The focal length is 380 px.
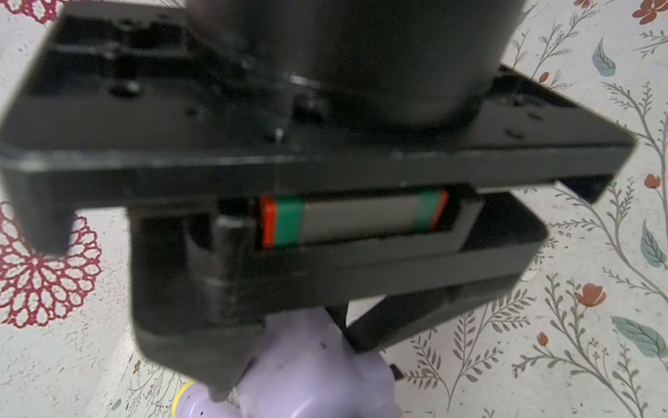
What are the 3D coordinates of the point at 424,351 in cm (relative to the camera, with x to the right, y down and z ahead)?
(5.9, 8.9, 25.2)

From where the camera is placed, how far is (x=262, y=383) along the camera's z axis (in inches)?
3.75

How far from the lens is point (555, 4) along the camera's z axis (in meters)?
0.305

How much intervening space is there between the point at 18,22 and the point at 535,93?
65.6 centimetres

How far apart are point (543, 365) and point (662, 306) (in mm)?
58

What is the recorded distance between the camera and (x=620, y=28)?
26.1cm

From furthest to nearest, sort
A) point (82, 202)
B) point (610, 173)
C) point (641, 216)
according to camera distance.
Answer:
point (641, 216)
point (610, 173)
point (82, 202)

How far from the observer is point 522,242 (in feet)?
0.267

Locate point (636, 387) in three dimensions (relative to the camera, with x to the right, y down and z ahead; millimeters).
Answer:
(137, 76, 180)

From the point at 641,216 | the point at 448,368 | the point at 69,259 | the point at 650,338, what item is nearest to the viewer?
the point at 650,338

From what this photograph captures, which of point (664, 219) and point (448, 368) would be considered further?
point (448, 368)

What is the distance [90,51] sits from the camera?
0.062 meters

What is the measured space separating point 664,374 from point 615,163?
156mm

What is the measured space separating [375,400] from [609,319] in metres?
0.158

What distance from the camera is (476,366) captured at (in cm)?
22.7

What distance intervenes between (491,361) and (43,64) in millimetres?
238

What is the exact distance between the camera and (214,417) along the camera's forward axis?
304 mm

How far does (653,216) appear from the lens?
20.5 cm

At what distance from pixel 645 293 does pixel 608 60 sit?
14.4 cm

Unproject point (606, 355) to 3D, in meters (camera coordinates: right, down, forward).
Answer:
(0.132, 0.067, 0.191)

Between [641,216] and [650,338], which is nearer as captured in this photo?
[650,338]

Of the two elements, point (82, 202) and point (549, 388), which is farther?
point (549, 388)

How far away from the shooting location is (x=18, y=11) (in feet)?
1.618
